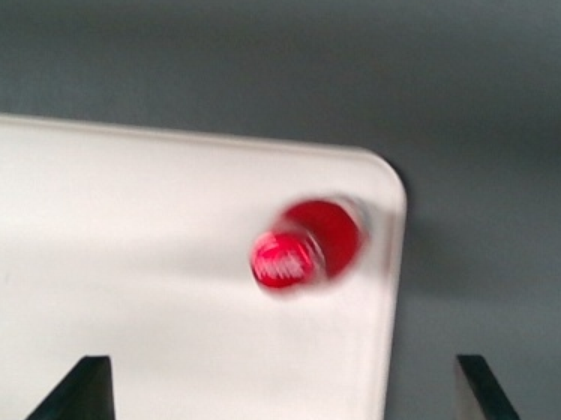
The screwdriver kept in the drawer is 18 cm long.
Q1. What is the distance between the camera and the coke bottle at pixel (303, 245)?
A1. I'd say 307 mm.

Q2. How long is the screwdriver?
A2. 18 cm

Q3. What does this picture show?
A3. A small bottle with a red cap stands near the corner of a white tray on a dark gray surface, with two dark gripper fingers at the bottom edge.

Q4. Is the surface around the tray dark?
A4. Yes, it's dark gray.

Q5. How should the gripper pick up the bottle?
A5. Grip it gently around its sides.

